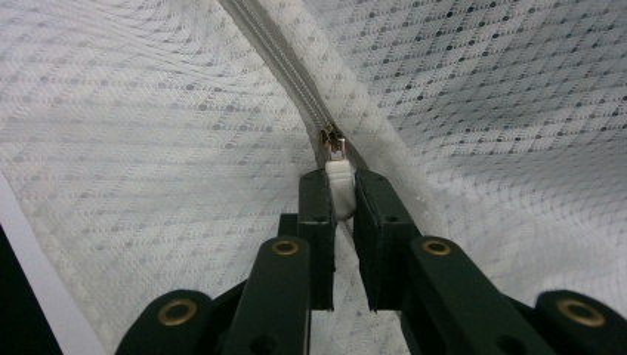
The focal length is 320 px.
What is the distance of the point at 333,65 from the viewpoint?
0.102 m

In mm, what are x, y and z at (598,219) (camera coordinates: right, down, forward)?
(131, 20, 147)

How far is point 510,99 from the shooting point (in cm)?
12.4

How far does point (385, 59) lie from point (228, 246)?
9.0 cm

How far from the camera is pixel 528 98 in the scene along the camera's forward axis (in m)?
0.124

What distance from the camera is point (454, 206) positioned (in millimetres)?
136

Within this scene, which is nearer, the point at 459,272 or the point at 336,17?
the point at 459,272

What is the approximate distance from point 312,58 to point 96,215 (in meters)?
0.088

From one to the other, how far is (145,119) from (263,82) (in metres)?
0.050

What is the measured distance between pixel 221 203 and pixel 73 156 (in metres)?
0.053

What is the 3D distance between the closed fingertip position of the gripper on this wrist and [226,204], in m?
0.042

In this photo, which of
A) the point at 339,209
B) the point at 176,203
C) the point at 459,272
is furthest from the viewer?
the point at 176,203

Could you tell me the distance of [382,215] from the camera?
75 millimetres

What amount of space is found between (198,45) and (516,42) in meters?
0.114

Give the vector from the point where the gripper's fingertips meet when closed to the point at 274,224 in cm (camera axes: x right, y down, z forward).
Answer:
(-2.3, 1.0, 0.3)

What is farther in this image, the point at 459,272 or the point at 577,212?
the point at 577,212

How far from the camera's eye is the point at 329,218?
0.247ft

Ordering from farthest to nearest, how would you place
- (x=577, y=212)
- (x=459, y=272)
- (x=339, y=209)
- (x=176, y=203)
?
(x=577, y=212)
(x=176, y=203)
(x=339, y=209)
(x=459, y=272)

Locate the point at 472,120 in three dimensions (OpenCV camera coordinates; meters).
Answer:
(0.065, -0.023, 0.130)

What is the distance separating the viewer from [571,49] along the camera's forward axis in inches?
4.45

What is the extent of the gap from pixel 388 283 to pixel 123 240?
0.087 metres

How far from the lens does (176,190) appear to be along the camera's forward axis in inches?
4.60

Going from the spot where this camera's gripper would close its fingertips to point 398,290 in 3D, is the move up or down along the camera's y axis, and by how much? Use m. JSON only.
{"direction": "down", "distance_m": 0.020}

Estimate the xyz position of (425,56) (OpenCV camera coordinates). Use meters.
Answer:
(0.041, -0.044, 0.118)

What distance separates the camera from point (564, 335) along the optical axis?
0.165 ft

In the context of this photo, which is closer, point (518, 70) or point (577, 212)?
point (518, 70)

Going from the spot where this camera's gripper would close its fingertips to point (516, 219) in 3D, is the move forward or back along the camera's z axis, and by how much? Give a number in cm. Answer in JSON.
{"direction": "forward", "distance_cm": 2.8}
